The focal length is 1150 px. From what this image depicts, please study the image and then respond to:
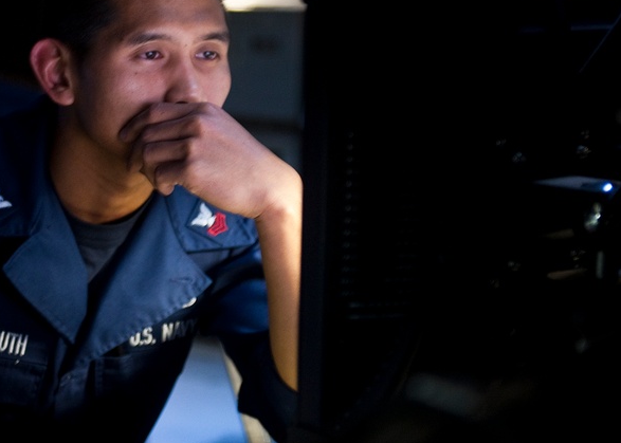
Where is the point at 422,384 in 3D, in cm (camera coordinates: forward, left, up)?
(83, -8, -12)

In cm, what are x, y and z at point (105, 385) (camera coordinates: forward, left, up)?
(150, 27, -21)

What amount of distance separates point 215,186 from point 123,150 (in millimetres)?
208

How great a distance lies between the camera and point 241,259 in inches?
63.1

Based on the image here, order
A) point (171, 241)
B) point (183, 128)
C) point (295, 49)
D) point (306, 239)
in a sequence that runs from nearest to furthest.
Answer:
point (306, 239) → point (183, 128) → point (171, 241) → point (295, 49)

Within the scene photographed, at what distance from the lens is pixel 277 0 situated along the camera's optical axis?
3.59 meters

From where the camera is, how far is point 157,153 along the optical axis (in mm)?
1276

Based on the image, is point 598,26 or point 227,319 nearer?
point 598,26

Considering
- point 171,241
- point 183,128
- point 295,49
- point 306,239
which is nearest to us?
point 306,239

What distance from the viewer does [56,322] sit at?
56.4 inches

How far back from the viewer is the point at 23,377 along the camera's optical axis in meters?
1.45

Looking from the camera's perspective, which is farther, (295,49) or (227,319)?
(295,49)

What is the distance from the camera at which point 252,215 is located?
1293 millimetres

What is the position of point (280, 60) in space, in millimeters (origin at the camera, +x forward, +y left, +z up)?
(3336, 86, 467)

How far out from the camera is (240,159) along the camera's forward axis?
1.24m

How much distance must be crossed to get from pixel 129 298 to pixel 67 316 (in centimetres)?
8

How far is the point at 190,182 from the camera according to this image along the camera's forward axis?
1.23m

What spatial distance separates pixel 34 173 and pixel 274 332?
38cm

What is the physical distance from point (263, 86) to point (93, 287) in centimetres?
194

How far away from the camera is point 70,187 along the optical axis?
1.50 meters

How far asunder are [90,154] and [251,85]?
195 cm

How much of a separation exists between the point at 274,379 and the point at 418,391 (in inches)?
25.5

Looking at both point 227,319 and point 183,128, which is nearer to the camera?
point 183,128
